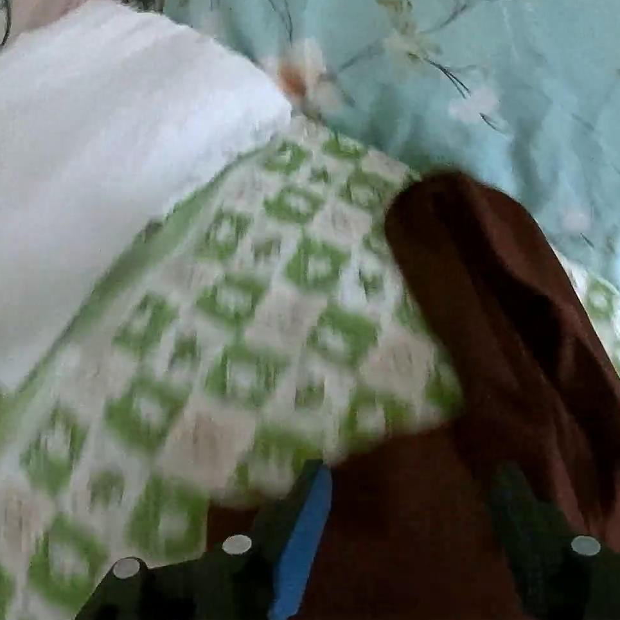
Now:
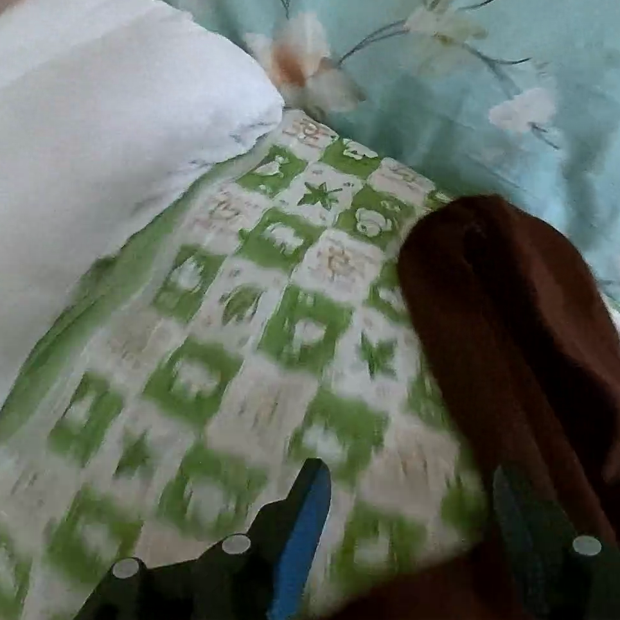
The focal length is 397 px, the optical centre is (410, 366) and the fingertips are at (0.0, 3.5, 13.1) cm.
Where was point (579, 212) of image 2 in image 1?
[526, 181]
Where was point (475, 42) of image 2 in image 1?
[434, 57]
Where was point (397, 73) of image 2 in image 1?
[377, 83]
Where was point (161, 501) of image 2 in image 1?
[206, 381]
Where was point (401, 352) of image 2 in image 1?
[388, 281]
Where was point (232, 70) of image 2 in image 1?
[247, 82]
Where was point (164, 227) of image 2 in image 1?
[203, 199]
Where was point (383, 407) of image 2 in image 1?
[376, 318]
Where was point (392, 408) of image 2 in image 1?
[383, 319]
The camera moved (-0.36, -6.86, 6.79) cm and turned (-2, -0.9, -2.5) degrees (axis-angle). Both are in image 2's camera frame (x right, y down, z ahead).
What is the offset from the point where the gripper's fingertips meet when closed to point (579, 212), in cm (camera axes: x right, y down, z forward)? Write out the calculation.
Match in image 1: (526, 181)
Lens distortion: too large to triangulate
Depth ≈ 25.4 cm
Right of the camera ≈ 12.3 cm
Down from the camera ≈ -11.2 cm
From the fingertips = (right, down, depth) − fingertips = (12.3, -11.2, 25.4) − (0.0, 3.5, 13.1) = (12.3, -14.7, 12.3) cm
Between the fingers? no
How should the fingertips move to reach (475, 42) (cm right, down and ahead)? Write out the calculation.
Match in image 1: (434, 57)
Lens distortion: too large to triangulate
Depth ≈ 18.5 cm
Right of the camera ≈ 4.0 cm
Down from the camera ≈ -20.3 cm
From the fingertips = (right, down, depth) − fingertips = (4.0, -20.3, 18.5) − (0.0, 3.5, 13.1) = (4.0, -23.8, 5.4) cm
Between the fingers? no
